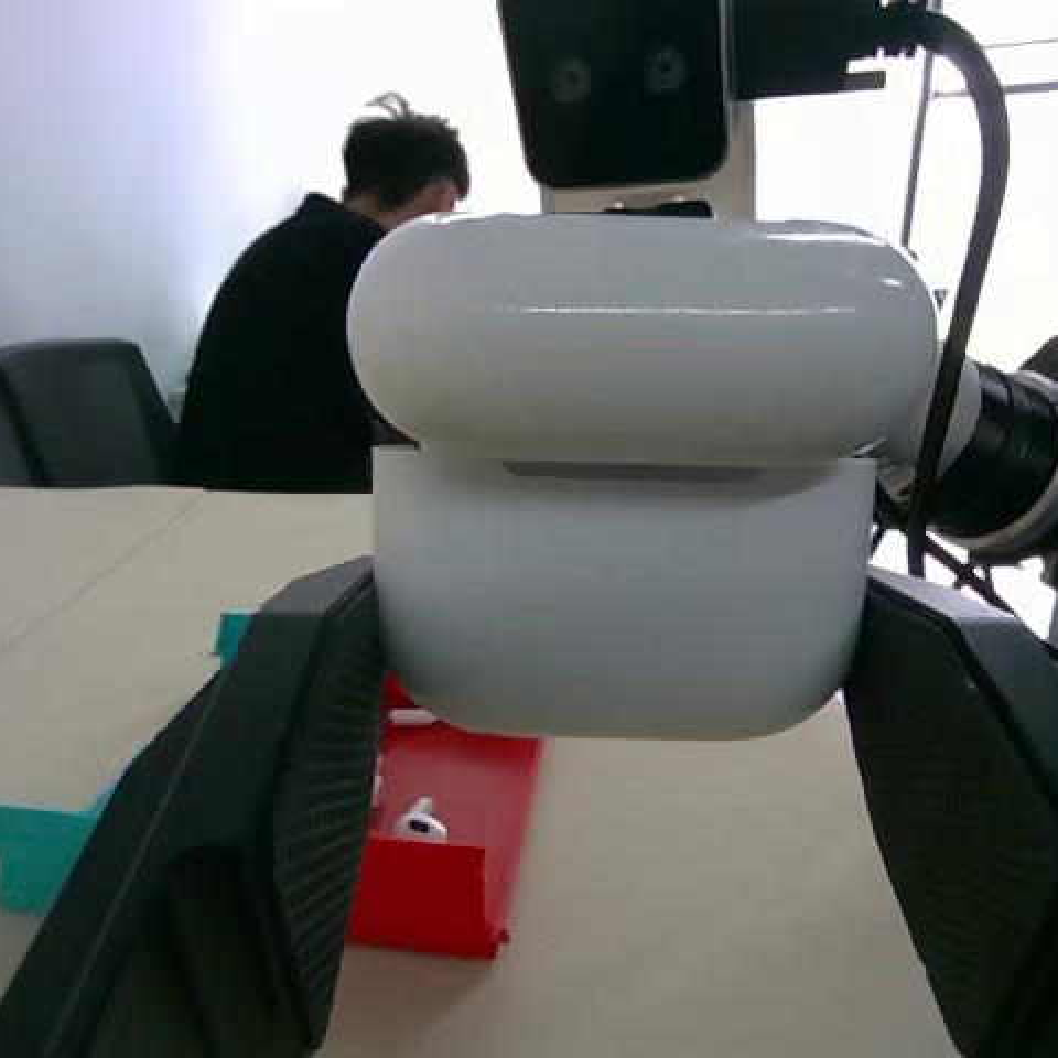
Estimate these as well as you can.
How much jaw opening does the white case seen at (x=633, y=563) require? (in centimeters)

Approximately 5.0 centimeters.

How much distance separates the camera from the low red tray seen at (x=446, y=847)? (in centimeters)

Approximately 23.5 centimeters.

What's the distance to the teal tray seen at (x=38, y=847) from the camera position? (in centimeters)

Approximately 26.1 centimeters.

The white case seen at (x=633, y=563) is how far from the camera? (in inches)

Approximately 3.3 inches.

